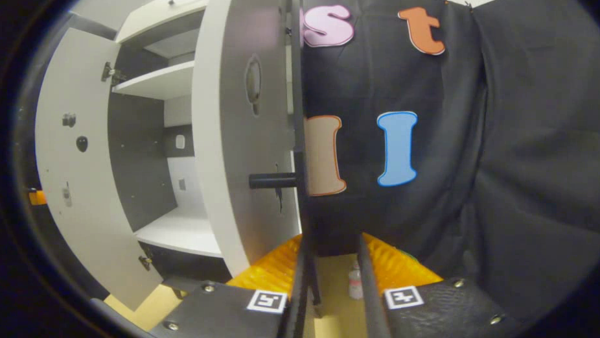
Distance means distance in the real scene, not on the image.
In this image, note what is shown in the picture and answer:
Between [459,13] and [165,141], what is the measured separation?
4.743ft

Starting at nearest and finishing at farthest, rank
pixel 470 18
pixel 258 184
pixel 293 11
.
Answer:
pixel 258 184 < pixel 293 11 < pixel 470 18

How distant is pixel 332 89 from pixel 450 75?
20.41 inches

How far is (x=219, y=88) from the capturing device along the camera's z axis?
80 mm

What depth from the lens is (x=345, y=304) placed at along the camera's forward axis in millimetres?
506

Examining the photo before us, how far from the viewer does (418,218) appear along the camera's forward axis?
75.1 cm

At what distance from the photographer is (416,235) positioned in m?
0.775

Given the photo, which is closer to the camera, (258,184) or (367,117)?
(258,184)

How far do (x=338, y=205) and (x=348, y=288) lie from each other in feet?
1.128

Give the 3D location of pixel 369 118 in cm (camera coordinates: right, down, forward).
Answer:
(23.5, -19.4, 65.6)

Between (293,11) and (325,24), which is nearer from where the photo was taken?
(293,11)

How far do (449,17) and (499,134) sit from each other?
671 millimetres

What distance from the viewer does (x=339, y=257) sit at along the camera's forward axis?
77.9 cm

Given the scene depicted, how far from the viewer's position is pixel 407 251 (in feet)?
2.621

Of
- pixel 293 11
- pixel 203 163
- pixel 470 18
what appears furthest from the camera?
pixel 470 18

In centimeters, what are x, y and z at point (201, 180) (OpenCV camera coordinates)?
(-4.7, 0.7, 9.1)

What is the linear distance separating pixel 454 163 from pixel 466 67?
494 mm

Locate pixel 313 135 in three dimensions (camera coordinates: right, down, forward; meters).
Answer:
(0.045, -0.122, 0.667)

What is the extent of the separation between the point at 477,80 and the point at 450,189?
1.858 ft

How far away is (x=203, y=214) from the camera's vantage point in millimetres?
629

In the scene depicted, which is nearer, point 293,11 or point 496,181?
point 293,11

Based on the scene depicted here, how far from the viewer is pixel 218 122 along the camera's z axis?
0.084 metres

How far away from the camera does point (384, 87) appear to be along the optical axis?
2.057 ft
